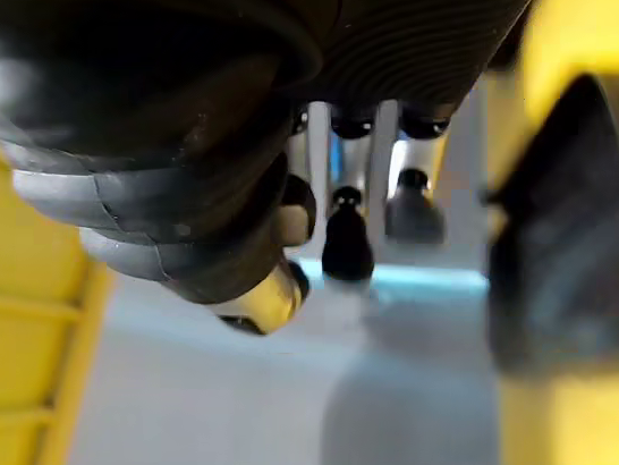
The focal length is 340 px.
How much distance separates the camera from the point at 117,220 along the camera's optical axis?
61 mm

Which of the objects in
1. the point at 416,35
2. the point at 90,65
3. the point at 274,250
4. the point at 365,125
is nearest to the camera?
the point at 90,65

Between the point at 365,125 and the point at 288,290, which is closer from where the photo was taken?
the point at 288,290

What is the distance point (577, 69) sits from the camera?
0.788 ft

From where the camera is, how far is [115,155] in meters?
0.050

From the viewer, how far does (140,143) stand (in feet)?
0.161

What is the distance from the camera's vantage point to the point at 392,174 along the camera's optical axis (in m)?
0.166

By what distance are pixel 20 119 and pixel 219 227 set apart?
3.6 centimetres

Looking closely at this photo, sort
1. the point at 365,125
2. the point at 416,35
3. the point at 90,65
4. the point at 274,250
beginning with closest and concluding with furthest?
the point at 90,65 < the point at 416,35 < the point at 274,250 < the point at 365,125

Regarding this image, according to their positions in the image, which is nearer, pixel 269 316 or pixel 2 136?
pixel 2 136

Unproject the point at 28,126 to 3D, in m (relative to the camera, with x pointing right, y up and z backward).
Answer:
(-0.037, 0.014, -0.044)

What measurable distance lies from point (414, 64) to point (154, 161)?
54 millimetres

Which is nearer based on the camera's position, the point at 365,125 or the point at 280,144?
the point at 280,144

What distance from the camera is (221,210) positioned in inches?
2.62

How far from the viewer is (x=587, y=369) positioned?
8.42 inches

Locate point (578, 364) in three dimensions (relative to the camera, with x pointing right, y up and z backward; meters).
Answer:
(0.172, -0.085, -0.223)

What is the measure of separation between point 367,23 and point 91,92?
0.044 meters

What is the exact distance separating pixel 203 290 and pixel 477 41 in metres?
0.080

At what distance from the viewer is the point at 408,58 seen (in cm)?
7.0

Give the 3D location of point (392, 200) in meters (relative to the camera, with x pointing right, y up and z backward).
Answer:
(0.035, 0.014, -0.149)

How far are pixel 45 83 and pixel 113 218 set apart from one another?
25 mm

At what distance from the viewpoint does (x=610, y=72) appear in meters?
0.207

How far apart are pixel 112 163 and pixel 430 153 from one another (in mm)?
124
